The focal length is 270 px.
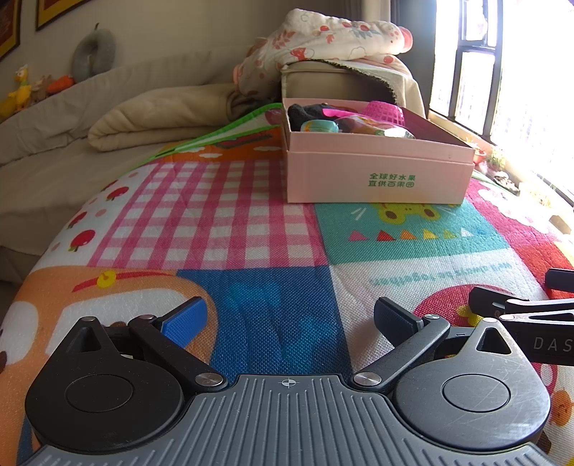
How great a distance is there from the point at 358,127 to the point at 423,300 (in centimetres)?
18.6

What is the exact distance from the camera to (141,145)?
24.49 inches

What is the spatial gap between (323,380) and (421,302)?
0.405 ft

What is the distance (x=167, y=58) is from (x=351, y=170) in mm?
1039

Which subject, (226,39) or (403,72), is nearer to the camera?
(403,72)

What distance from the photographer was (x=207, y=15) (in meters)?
0.875

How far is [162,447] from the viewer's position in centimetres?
3.6

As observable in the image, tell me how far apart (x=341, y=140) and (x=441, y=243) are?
123 mm

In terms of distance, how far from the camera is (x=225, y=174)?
304mm

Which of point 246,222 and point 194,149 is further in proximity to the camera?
point 194,149

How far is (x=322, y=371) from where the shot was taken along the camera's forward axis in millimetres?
124

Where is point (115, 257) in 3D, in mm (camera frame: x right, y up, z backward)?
(-138, -17, -184)

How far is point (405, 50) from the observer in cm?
43.4

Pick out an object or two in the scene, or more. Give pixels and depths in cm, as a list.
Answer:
- bright patchwork play mat (273, 315): 15.2 cm
- cream duvet (158, 118): 57.4 cm

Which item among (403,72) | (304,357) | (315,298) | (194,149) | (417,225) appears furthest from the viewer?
(403,72)

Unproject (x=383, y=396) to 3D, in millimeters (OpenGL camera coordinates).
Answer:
(23, -39, -54)

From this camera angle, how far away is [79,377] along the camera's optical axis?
4.8 centimetres

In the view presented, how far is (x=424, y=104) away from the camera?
2.958 ft
